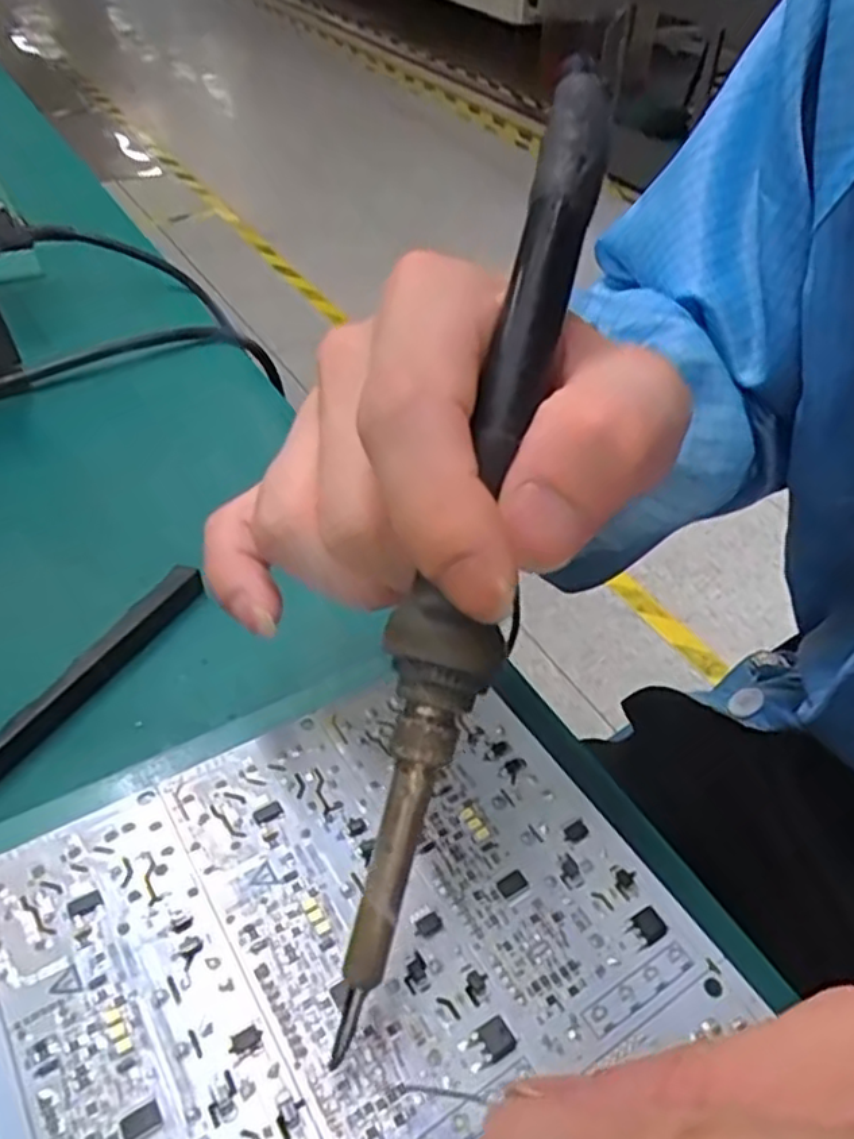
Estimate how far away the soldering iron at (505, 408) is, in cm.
16.7
